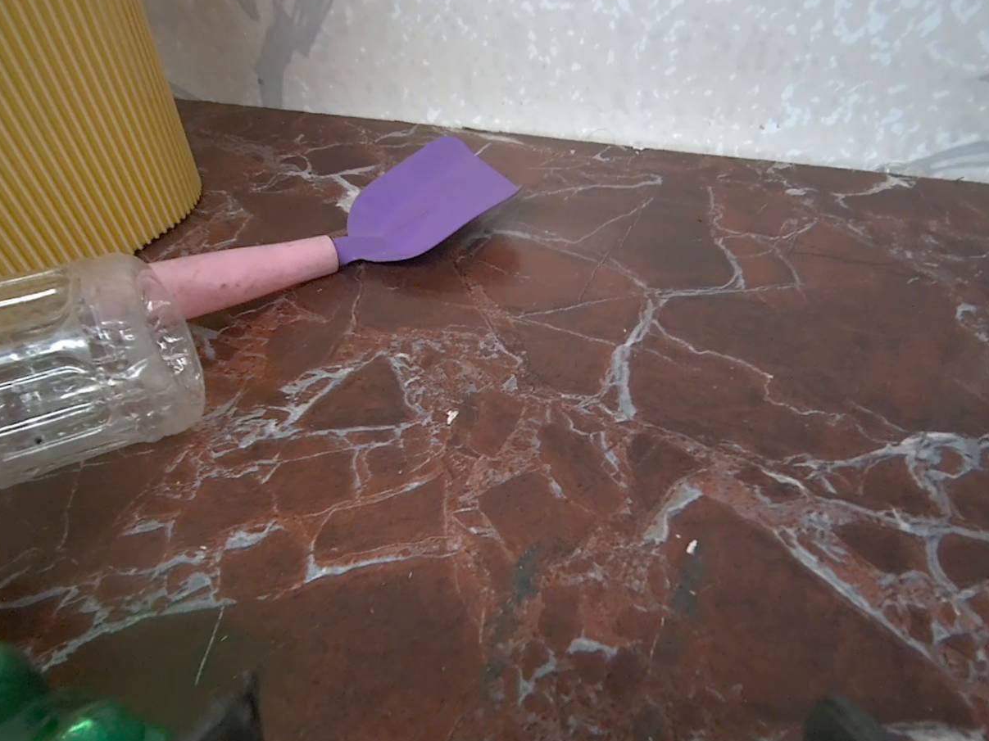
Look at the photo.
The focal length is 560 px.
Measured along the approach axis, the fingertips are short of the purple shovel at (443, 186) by 0.249 meters.
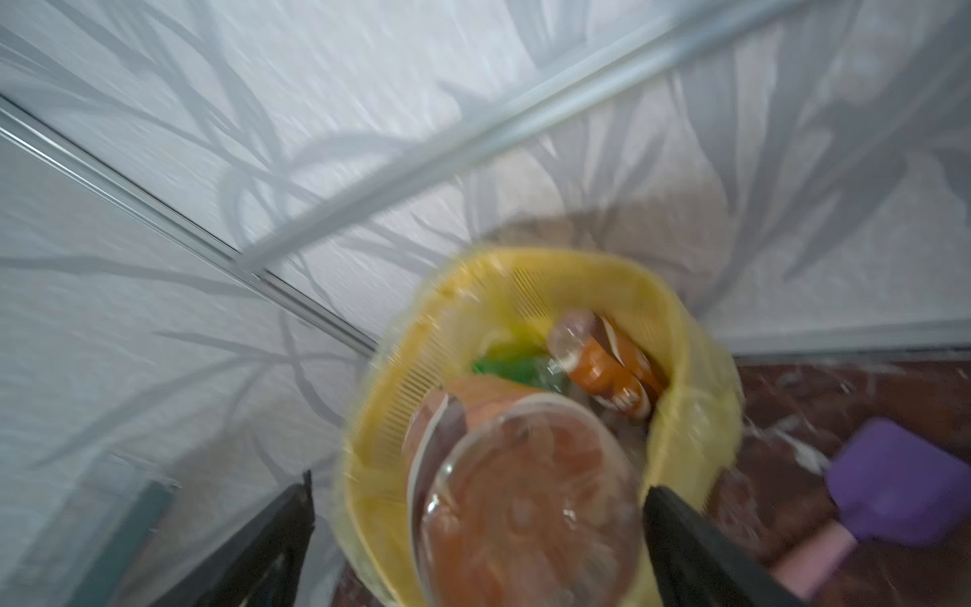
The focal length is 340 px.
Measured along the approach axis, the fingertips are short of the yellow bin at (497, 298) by 0.264 meters.
